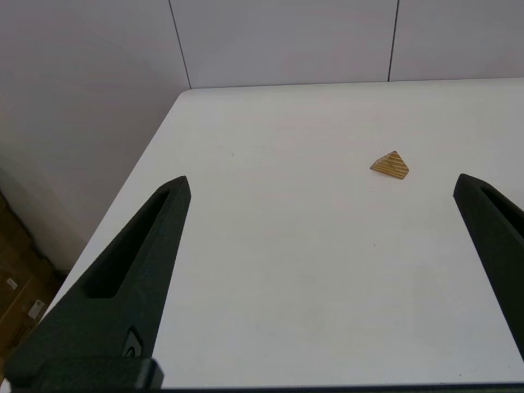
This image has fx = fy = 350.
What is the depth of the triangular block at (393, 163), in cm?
45.2
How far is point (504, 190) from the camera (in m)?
0.443
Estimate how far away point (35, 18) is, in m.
0.636
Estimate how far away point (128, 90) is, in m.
0.728
